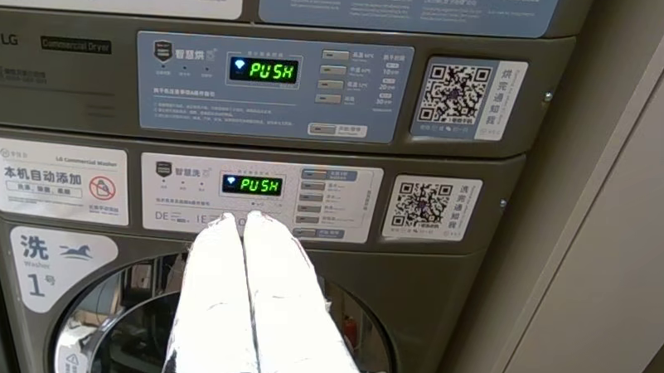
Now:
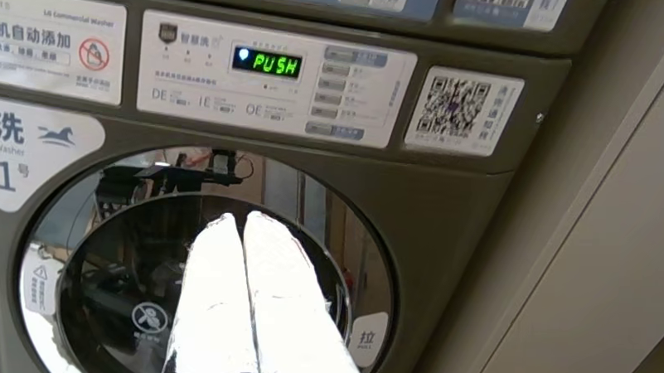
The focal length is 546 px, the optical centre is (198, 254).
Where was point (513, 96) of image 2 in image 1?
[474, 192]
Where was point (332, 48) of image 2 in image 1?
[308, 169]
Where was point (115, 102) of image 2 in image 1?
[124, 223]
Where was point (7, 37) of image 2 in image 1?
[26, 179]
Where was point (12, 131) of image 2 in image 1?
[38, 250]
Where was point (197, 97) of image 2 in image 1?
[195, 215]
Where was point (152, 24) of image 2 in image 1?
[150, 162]
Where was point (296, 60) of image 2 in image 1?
[277, 181]
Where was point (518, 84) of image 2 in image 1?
[477, 183]
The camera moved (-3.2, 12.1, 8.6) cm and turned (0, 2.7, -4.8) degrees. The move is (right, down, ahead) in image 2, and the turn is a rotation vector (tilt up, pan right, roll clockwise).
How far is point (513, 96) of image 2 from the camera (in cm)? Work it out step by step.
Same point in image 1: (474, 192)
Lens distortion: small
Corrected for the turn = (474, 192) rotated by (0, -2.7, 4.8) degrees = (447, 215)
Parallax in y = 215 - 96 = 119 px
Pixels from centre = 215 - 254 = -39 px
Depth = (focal length * move down - pixels from centre * move ahead) / parallax = (546 * 12.1 - (-39) * 8.6) / 119 = (6606.6 - (-335.4)) / 119 = 6942 / 119 = 58.3 cm
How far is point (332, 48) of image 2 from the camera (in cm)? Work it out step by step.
Same point in image 1: (308, 169)
Lens distortion: small
Corrected for the turn = (308, 169) rotated by (0, -2.7, 4.8) degrees = (288, 178)
Parallax in y = 178 - 48 = 130 px
Pixels from centre = 178 - 254 = -76 px
Depth = (focal length * move down - pixels from centre * move ahead) / parallax = (546 * 12.1 - (-76) * 8.6) / 130 = (6606.6 - (-653.6)) / 130 = 7260.2 / 130 = 55.8 cm
